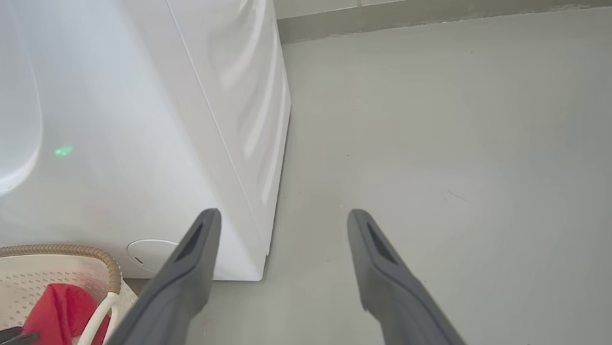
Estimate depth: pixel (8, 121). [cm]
around 26.0 centimeters
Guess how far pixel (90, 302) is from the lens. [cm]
around 36.5 centimeters
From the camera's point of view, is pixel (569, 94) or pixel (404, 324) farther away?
pixel (569, 94)
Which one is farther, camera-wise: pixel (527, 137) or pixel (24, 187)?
pixel (527, 137)
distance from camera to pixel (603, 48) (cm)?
around 76.0 centimeters
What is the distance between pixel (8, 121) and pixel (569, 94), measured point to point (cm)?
around 88.3 centimeters
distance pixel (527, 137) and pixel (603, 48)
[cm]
around 38.0 centimeters
